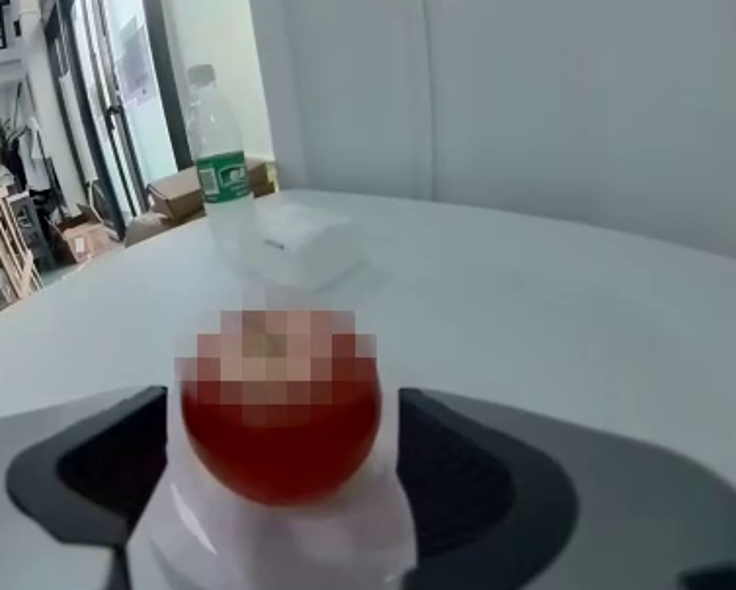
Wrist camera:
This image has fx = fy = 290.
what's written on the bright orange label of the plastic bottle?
the bottle's label is actually green, not orange, and its writing is too blurry to read.
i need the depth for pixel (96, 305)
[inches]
9.4 in.
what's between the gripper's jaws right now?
a round red object, partly pixelated
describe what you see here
a dark gripper is around a round red object above a white table, with a clear plastic bottle and a white packet further back and cardboard boxes behind the table.
